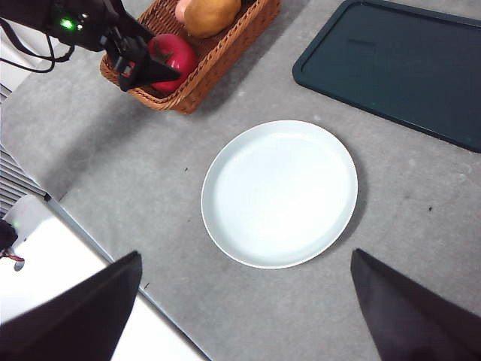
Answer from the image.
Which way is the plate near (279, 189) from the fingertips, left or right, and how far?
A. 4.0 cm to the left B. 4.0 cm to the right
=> B
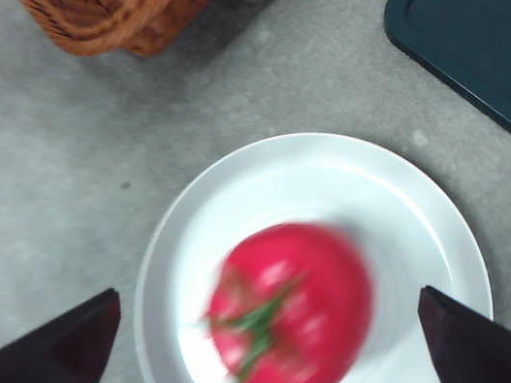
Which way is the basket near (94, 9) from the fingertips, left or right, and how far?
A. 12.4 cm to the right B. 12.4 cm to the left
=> B
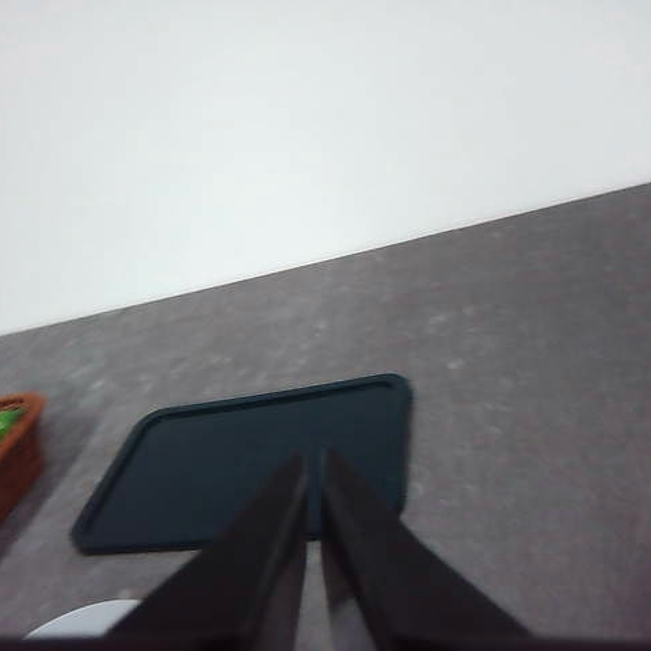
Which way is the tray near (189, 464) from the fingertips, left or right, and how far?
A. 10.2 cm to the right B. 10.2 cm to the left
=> B
